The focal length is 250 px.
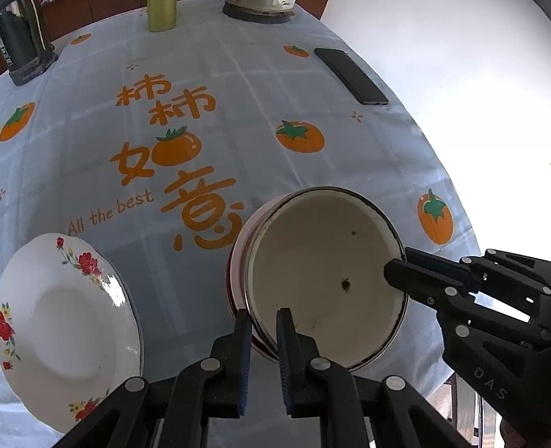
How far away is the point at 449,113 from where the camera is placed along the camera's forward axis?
3.540 ft

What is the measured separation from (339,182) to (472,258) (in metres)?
0.18

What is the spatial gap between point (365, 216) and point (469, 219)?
0.34m

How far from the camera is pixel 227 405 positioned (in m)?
0.06

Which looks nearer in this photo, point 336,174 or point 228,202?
point 228,202

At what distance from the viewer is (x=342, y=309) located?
0.16m

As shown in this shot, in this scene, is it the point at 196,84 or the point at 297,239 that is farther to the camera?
the point at 196,84

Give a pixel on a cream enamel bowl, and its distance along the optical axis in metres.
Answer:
(322,280), 0.165 metres

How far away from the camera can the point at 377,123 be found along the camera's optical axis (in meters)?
0.35

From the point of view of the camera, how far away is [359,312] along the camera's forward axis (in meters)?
0.15

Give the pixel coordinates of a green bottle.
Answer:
[162, 4]

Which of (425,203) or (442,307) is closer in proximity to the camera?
(442,307)

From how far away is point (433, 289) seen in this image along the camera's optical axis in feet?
0.36

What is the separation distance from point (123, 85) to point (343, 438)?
0.42 metres

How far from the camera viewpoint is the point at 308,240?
16.0 cm

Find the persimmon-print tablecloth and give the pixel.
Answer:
(218, 95)

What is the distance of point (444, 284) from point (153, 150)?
287 millimetres

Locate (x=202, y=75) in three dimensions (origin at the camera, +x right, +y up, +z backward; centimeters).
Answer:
(-10.1, 21.9, -30.1)

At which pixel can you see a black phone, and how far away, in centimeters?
(351, 76), 37.5 centimeters

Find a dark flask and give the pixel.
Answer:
(19, 35)

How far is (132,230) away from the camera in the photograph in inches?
8.19

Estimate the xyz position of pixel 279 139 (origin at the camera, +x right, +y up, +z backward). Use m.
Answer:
(0.006, 0.101, -0.283)
